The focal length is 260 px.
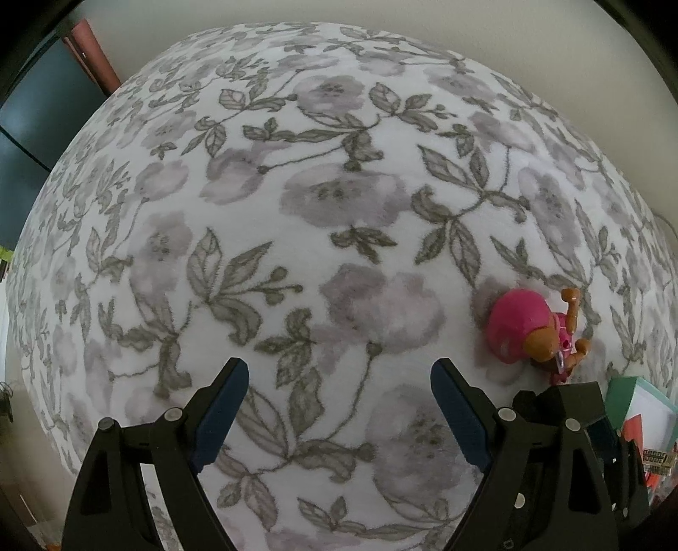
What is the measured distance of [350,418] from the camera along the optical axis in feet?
0.407

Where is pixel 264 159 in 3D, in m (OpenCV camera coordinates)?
(-0.052, -0.093, 0.162)

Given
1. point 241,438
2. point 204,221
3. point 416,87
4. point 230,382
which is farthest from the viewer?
point 416,87

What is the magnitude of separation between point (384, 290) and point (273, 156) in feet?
0.393

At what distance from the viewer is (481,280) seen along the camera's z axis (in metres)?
0.135

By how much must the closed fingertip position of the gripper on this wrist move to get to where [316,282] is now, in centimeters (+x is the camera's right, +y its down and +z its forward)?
(-1.1, -4.0, 1.0)

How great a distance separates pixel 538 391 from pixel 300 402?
0.477ft

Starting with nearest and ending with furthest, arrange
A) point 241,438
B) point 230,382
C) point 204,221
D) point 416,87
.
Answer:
1. point 230,382
2. point 241,438
3. point 204,221
4. point 416,87

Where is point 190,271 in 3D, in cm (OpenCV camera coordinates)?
(-9.3, -1.2, 14.5)

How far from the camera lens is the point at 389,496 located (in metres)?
0.112

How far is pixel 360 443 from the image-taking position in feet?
0.396

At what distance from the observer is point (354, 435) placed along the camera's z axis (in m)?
0.122

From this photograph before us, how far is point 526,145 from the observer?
0.158 m

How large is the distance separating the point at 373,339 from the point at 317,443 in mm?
64

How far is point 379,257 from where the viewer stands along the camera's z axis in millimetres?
141

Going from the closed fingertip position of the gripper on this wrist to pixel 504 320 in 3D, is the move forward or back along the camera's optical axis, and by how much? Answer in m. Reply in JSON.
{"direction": "back", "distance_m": 0.024}

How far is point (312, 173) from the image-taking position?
156 mm

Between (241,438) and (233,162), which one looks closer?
(241,438)

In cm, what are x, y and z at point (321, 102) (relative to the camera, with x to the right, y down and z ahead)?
(-1.3, -15.6, 17.5)

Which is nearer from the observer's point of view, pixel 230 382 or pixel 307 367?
pixel 230 382

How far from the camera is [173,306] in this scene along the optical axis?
0.141 meters

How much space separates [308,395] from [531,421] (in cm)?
12.0

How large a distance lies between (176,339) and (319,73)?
258 mm

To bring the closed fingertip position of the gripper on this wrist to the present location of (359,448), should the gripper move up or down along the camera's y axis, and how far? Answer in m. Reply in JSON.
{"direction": "down", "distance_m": 0.048}

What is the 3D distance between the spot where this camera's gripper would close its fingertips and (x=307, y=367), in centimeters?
1.6

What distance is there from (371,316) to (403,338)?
0.81 inches
